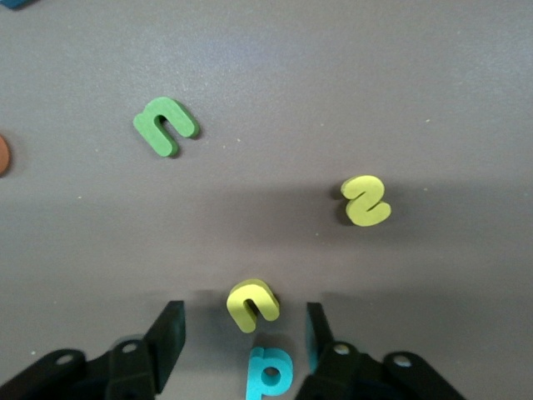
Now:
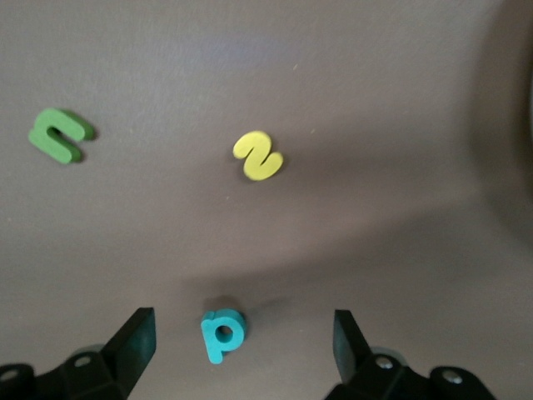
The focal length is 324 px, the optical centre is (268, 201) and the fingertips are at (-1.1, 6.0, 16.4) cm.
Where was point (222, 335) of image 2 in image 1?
[266, 376]
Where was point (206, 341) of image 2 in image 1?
[249, 378]
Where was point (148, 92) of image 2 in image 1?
[268, 105]
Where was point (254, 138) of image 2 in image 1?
[368, 183]
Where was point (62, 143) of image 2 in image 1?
[165, 135]
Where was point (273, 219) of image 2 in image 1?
[358, 268]
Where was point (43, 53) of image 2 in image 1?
[175, 40]
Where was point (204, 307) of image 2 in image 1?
[255, 341]
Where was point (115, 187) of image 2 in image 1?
[202, 192]
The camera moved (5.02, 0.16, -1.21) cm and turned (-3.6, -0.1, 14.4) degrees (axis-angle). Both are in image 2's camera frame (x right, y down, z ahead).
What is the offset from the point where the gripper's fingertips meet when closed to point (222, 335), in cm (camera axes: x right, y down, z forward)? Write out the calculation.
Same point in image 1: (266, 376)
Lens distortion: small
Corrected for the turn = (266, 376) rotated by (3.6, 0.1, -14.4) degrees = (306, 346)
Parallax in x = 306 − 222 = 84 px
Pixels from centre = 306 − 268 = 38 px
Depth = (focal length × move right − pixels from centre × move ahead) / parallax = (324 × 5.02 − 38 × (-1.21)) / 84 = (1626.48 − (-45.98)) / 84 = 1672.46 / 84 = 19.9 cm
Right of the camera = (x − centre x) × depth / focal length = (222 − 268) × 19.9 / 324 = -2.8 cm
Down from the camera = (y − centre y) × depth / focal length = (335 − 201) × 19.9 / 324 = 8.2 cm
From the fingertips = (right, down, depth) − fingertips = (-2.8, 8.2, 19.9) − (-1.1, 6.0, 16.4) = (-1.7, 2.2, 3.5) cm
Would closing now pinch that exact spot? no
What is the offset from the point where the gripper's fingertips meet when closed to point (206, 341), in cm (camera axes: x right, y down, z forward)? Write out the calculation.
Same point in image 1: (249, 378)
Lens distortion: small
Corrected for the turn = (249, 378) rotated by (3.6, 0.1, -14.4) degrees = (291, 352)
Parallax in x = 291 − 206 = 85 px
Pixels from centre = 291 − 268 = 23 px
Depth = (focal length × move right − pixels from centre × move ahead) / parallax = (324 × 5.02 − 23 × (-1.21)) / 85 = (1626.48 − (-27.83)) / 85 = 1654.31 / 85 = 19.5 cm
Right of the camera = (x − centre x) × depth / focal length = (206 − 268) × 19.5 / 324 = -3.7 cm
Down from the camera = (y − centre y) × depth / focal length = (341 − 201) × 19.5 / 324 = 8.4 cm
From the fingertips = (right, down, depth) − fingertips = (-3.7, 8.4, 19.5) − (-1.1, 6.0, 16.4) = (-2.6, 2.4, 3.1) cm
Would closing now pinch that exact spot? no
